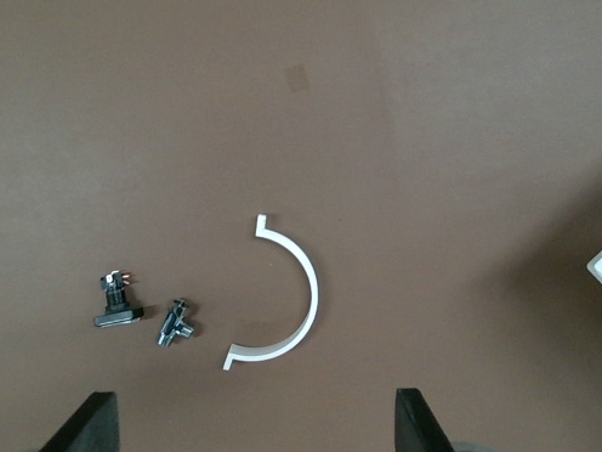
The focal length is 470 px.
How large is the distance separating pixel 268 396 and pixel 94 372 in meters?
0.224

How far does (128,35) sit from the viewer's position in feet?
1.798

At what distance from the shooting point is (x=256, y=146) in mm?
560

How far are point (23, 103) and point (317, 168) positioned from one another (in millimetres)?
365

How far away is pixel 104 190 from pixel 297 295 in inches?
10.57

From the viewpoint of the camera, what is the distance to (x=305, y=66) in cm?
55.0

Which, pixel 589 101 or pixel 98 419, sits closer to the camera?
pixel 98 419

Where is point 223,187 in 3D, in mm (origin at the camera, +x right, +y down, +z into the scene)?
(-93, -46, 565)

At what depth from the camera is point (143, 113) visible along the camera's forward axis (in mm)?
557

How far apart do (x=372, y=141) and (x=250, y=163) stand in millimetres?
146

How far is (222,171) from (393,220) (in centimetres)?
21.3

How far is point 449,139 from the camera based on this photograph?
1.826 feet

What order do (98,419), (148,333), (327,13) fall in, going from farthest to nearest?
(148,333), (327,13), (98,419)

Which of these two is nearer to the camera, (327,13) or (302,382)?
(327,13)

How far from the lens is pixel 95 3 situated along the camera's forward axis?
545 mm

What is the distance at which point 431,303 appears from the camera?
57.6 cm

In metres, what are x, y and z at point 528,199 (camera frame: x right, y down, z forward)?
(0.270, -0.031, 0.562)

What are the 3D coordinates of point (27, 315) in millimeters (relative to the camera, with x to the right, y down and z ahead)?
(-346, 113, 583)

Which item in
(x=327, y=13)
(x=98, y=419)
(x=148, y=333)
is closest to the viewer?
(x=98, y=419)

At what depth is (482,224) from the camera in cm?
56.6

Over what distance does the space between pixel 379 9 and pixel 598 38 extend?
254 millimetres

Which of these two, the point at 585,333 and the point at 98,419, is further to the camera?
the point at 585,333

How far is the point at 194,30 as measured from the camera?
21.53 inches
